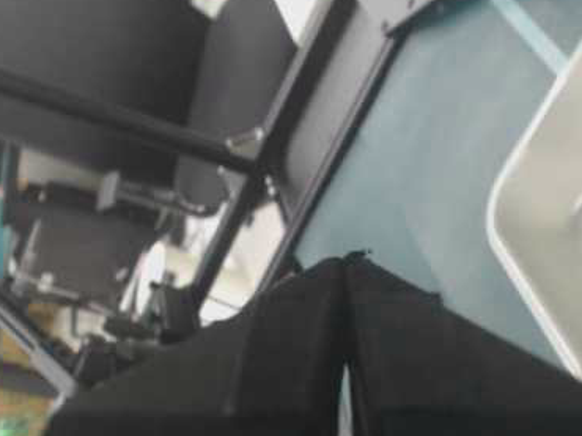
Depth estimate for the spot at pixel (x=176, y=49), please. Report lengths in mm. 2555 mm or so.
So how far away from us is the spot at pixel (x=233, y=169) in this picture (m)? About 1.019 m from the camera.
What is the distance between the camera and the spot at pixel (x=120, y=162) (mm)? Somewhere near 2438 mm.
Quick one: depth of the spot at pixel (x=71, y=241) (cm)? The camera is 327.0 cm from the spot at pixel (x=71, y=241).
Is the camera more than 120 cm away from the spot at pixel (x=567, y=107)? No.
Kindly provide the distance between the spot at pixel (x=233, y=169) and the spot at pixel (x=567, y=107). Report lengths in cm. I get 56.1 cm.
